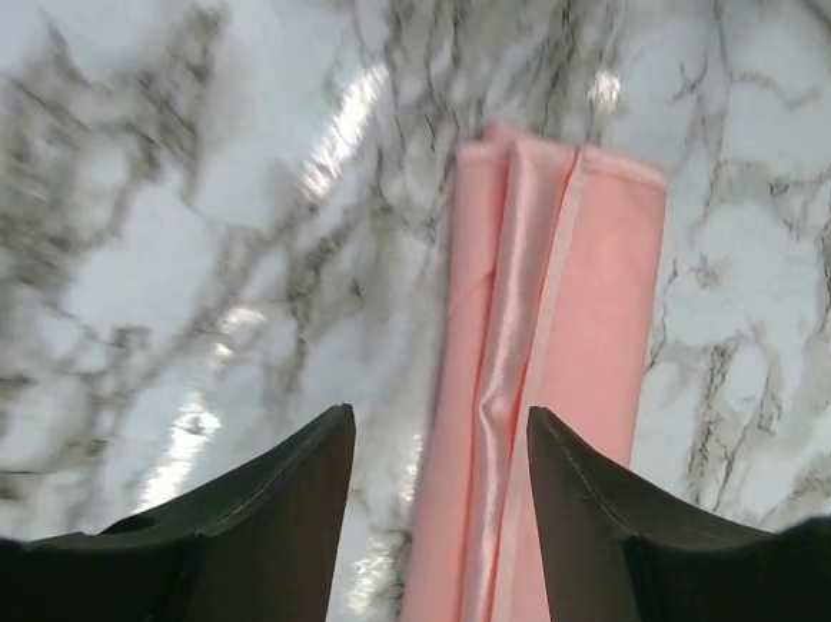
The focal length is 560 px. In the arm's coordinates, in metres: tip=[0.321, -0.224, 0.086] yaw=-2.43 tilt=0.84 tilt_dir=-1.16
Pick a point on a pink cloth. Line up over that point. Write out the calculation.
Pink cloth: pixel (558, 222)
Going straight down, the gripper lands at: (379, 378)
Error right in the image ≈ 0.069 m
Error up in the image ≈ 0.063 m
Image right, in the arm's axes = (cos(yaw), sin(yaw)) = (cos(-2.43), sin(-2.43)) = (-0.757, -0.653)
Image up, in the arm's axes = (-sin(yaw), cos(yaw)) = (0.653, -0.757)
Move = error right × image right + error up × image up = 0.069 × (-0.757, -0.653) + 0.063 × (0.653, -0.757) = (-0.011, -0.093) m
New position = tip + move = (0.321, -0.224) + (-0.011, -0.093) = (0.310, -0.317) m
Length of the move = √((-0.011)² + (-0.093)²) = 0.094 m
Already lined up (within 0.02 m)? 0.094 ≥ 0.02, so no
